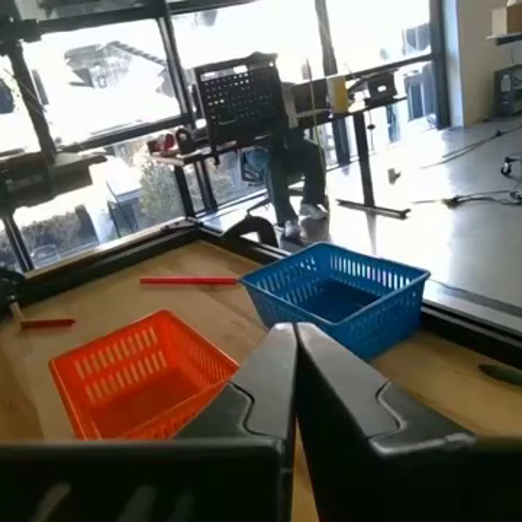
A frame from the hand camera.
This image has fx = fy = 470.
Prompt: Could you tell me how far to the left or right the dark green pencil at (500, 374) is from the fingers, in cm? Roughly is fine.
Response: 17 centimetres to the right

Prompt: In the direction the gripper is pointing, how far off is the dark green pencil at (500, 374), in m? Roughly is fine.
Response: 0.20 metres

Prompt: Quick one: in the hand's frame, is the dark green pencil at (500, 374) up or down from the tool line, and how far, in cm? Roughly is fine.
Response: 14 centimetres down

